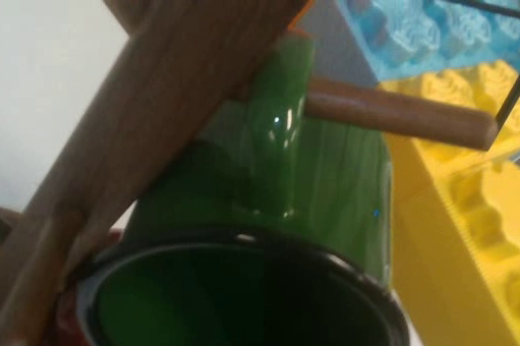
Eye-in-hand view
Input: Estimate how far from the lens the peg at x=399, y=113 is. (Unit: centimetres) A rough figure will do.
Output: Looks like 15 centimetres.
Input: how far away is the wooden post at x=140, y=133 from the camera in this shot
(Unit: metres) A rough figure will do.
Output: I'd say 0.16 metres.
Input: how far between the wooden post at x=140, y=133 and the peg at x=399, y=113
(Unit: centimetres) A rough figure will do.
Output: 7 centimetres or so.
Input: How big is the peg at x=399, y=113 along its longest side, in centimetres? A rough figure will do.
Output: Approximately 5 centimetres.
